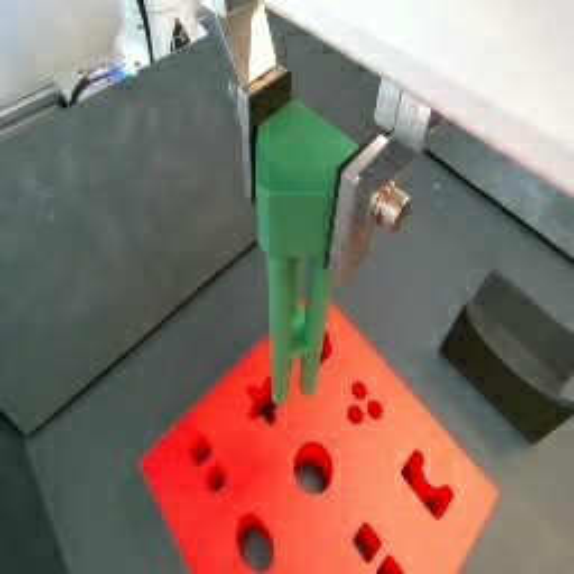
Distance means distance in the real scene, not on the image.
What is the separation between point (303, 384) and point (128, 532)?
0.749 ft

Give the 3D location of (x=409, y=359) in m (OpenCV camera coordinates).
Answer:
(0.154, 0.063, 0.419)

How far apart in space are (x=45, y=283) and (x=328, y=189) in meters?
0.347

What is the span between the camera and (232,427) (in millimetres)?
331

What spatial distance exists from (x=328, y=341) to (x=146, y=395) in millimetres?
210

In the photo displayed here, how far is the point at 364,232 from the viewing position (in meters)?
0.127

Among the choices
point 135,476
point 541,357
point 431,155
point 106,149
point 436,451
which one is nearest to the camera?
point 436,451

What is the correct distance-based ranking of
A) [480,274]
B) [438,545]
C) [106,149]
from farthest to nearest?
[480,274] → [106,149] → [438,545]

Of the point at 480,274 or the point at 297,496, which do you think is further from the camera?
the point at 480,274

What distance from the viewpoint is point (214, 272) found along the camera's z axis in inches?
18.35

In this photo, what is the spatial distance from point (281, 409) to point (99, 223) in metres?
0.248

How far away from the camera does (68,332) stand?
375mm

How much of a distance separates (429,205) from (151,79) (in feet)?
1.354

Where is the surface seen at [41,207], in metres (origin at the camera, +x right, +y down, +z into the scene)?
(-0.239, -0.062, 0.349)

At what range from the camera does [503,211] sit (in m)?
0.535

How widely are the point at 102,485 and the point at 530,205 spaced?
2.018 ft

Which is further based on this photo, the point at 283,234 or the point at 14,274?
the point at 14,274

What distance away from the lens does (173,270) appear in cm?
43.7

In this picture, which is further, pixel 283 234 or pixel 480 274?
pixel 480 274

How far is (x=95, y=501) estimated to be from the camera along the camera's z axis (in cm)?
34.6

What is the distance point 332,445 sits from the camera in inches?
12.76

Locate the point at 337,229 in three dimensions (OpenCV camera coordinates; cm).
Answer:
(2.1, -1.6, 12.8)

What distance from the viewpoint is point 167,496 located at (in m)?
0.303
